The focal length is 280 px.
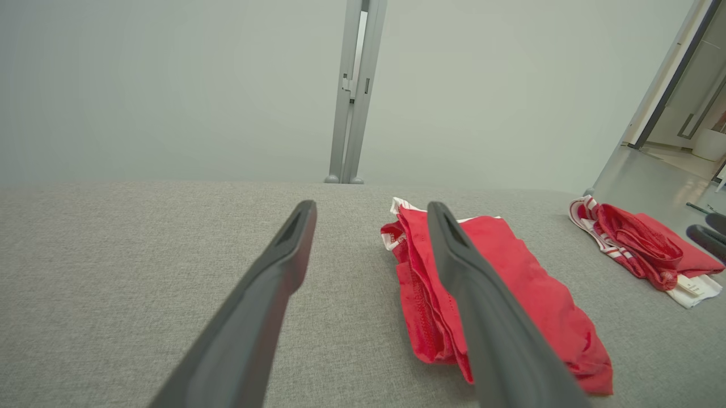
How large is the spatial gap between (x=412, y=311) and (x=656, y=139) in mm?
4921

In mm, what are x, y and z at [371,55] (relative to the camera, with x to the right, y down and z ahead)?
(21, -319, 634)

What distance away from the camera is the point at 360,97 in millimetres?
674

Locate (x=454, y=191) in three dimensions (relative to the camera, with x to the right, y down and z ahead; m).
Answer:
(0.164, -0.004, 0.496)

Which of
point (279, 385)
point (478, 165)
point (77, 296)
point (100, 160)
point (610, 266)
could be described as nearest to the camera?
point (279, 385)

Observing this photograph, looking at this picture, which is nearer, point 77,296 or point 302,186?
point 77,296

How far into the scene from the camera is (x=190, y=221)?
0.981 ft

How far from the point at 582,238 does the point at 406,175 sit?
47.1 cm

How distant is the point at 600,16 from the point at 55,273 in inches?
45.57

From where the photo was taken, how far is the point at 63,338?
0.174m

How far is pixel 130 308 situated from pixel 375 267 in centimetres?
20.5

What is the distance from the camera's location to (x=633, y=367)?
9.05 inches

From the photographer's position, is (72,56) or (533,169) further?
(533,169)

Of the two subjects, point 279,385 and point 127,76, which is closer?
point 279,385

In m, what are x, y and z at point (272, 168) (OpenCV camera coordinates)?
(-0.235, -0.066, 0.717)

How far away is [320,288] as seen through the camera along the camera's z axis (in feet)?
0.810

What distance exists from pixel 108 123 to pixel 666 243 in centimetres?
100.7

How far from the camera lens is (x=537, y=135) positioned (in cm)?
85.3

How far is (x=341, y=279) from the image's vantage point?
26.0 centimetres

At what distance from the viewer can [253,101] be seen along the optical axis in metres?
0.629

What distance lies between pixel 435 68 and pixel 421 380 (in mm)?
674

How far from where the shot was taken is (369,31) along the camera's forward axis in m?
0.609

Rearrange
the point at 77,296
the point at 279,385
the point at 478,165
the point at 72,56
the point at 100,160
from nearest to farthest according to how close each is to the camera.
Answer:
1. the point at 279,385
2. the point at 77,296
3. the point at 72,56
4. the point at 100,160
5. the point at 478,165
